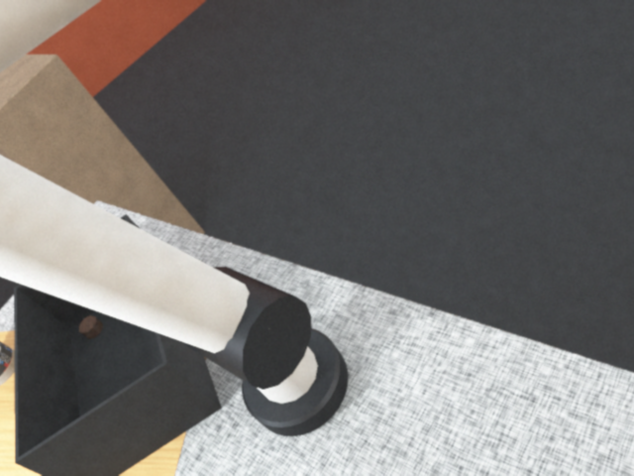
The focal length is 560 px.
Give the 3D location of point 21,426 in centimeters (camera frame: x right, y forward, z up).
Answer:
(-34.3, 63.7, -21.9)

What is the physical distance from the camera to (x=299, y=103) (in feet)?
8.56

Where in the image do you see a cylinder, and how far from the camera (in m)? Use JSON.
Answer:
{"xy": [90, 327], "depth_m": 0.842}

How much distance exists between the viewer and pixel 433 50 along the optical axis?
2.46 metres

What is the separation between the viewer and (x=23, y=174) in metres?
0.35

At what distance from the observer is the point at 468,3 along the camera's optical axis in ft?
8.46

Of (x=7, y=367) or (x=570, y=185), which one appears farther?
(x=570, y=185)

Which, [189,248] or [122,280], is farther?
[189,248]

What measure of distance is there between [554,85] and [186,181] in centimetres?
156.0

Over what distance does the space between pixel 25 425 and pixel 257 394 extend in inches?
10.90

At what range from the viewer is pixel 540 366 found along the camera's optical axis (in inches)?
22.67

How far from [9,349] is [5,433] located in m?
0.14

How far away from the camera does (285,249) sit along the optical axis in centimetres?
204.8

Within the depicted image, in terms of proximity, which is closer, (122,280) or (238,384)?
(122,280)

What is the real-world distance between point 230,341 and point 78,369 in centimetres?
43.1

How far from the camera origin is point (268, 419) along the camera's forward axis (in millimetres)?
613

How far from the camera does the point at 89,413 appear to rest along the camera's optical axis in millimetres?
603

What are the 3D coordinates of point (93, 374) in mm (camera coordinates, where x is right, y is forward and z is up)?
(-325, 806, -199)
